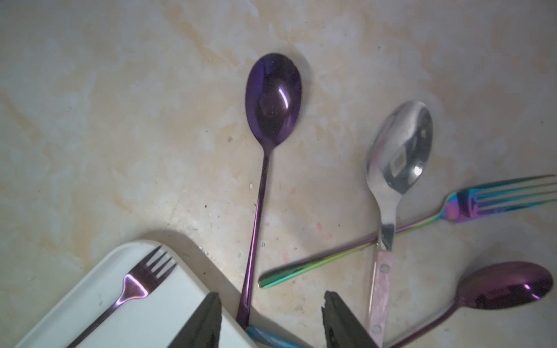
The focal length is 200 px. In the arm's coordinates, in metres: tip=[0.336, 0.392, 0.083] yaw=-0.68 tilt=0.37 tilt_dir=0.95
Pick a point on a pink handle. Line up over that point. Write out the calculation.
Pink handle: pixel (381, 290)
Where the gripper would land: (278, 239)
Gap right in the picture ≈ 0.080 m
Gap up in the picture ≈ -0.037 m
Picture right, in the arm's axes = (cos(yaw), sin(yaw)) = (cos(-0.68), sin(-0.68)) = (0.778, -0.629)
Picture up, in the arm's axes = (-sin(yaw), cos(yaw)) = (0.629, 0.778)
Move = gap right · picture right + gap up · picture up = 0.080 · (0.778, -0.629) + (-0.037) · (0.629, 0.778) = (0.039, -0.079) m
Goal = tip + move = (0.336, 0.392) + (0.039, -0.079) = (0.375, 0.313) m
Distance to move = √(0.039² + (-0.079)²) = 0.088 m
Lined up before the move (within 0.02 m)? 0.088 ≥ 0.02, so no
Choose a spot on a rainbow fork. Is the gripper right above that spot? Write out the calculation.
Rainbow fork: pixel (497, 198)
Where the gripper would land: (278, 239)
Gap right in the picture ≈ 0.161 m
Gap up in the picture ≈ 0.033 m
Picture right, in the arm's axes = (cos(yaw), sin(yaw)) = (cos(-0.68), sin(-0.68)) = (0.778, -0.629)
Picture up, in the arm's axes = (-sin(yaw), cos(yaw)) = (0.629, 0.778)
Move = gap right · picture right + gap up · picture up = 0.161 · (0.778, -0.629) + 0.033 · (0.629, 0.778) = (0.146, -0.076) m
Goal = tip + move = (0.336, 0.392) + (0.146, -0.076) = (0.482, 0.316) m
Distance to move = √(0.146² + (-0.076)²) = 0.165 m
Lined up (within 0.02 m)? 0.165 ≥ 0.02, so no
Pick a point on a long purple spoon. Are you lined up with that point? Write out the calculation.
Long purple spoon: pixel (274, 99)
Where the gripper would land: (278, 239)
Gap right in the picture ≈ -0.004 m
Gap up in the picture ≈ 0.096 m
Picture right, in the arm's axes = (cos(yaw), sin(yaw)) = (cos(-0.68), sin(-0.68)) = (0.778, -0.629)
Picture up, in the arm's axes = (-sin(yaw), cos(yaw)) = (0.629, 0.778)
Move = gap right · picture right + gap up · picture up = -0.004 · (0.778, -0.629) + 0.096 · (0.629, 0.778) = (0.057, 0.077) m
Goal = tip + move = (0.336, 0.392) + (0.057, 0.077) = (0.393, 0.469) m
Distance to move = √(0.057² + 0.077²) = 0.096 m
Lined up (within 0.02 m)? 0.096 ≥ 0.02, so no
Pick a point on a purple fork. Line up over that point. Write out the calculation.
Purple fork: pixel (144, 280)
Where the gripper would land: (278, 239)
Gap right in the picture ≈ -0.102 m
Gap up in the picture ≈ -0.028 m
Picture right, in the arm's axes = (cos(yaw), sin(yaw)) = (cos(-0.68), sin(-0.68)) = (0.778, -0.629)
Picture up, in the arm's axes = (-sin(yaw), cos(yaw)) = (0.629, 0.778)
Move = gap right · picture right + gap up · picture up = -0.102 · (0.778, -0.629) + (-0.028) · (0.629, 0.778) = (-0.097, 0.042) m
Goal = tip + move = (0.336, 0.392) + (-0.097, 0.042) = (0.239, 0.434) m
Distance to move = √((-0.097)² + 0.042²) = 0.106 m
Lined up before the move (within 0.02 m)? 0.106 ≥ 0.02, so no
